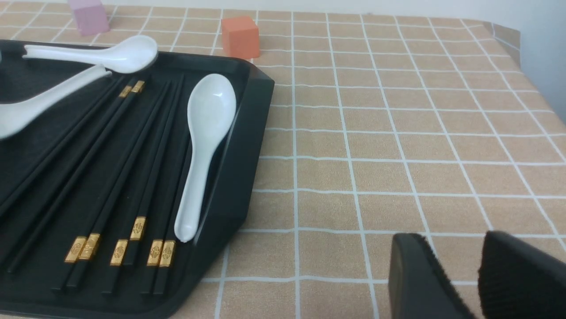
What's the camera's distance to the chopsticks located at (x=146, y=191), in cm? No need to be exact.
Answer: ~31 cm
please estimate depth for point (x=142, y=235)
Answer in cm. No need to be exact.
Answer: ~29 cm
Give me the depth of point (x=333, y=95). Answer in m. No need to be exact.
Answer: ~0.44 m
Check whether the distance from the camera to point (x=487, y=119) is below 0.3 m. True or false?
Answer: false
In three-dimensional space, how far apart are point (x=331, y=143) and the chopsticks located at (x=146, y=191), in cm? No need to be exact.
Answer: ~17 cm
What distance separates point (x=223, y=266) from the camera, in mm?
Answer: ~278 mm
